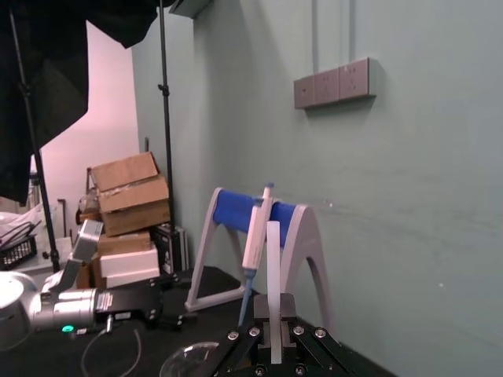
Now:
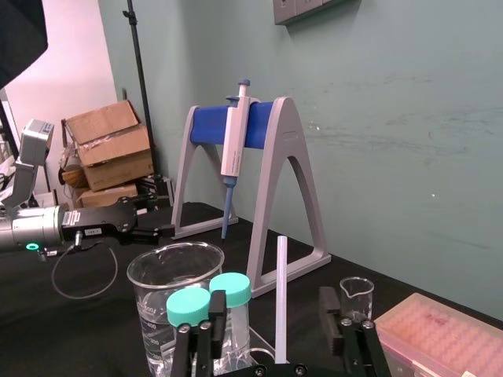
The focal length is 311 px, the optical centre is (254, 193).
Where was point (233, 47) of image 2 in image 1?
[254, 120]
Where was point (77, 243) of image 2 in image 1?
[108, 329]
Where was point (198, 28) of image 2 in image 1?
[223, 98]
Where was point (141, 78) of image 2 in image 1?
[168, 141]
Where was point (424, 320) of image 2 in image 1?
out of view
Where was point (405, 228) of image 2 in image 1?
[413, 312]
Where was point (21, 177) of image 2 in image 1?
[70, 270]
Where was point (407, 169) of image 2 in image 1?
[415, 256]
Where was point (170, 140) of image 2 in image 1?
[187, 192]
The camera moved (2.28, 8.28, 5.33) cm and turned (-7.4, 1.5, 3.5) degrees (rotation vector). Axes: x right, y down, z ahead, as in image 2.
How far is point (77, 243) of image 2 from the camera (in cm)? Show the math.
Same point in image 1: (108, 329)
Lens distortion: small
Corrected for the turn = (108, 329) rotated by (7.4, -1.5, -3.5) degrees = (112, 293)
Shift in y = 293 − 243 = 50 px
Pixels from centre = 293 − 193 = 100 px
Depth = (focal length × move down − pixels from centre × move ahead) ÷ shift = (311 × 8.28 − 100 × 5.33) ÷ 50 = (2575.08 − 533) ÷ 50 = 2042.08 ÷ 50 = 40.8 cm
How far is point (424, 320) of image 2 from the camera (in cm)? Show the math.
Same point in image 1: out of view, so can't triangulate
Estimated depth ≈ 29.6 cm
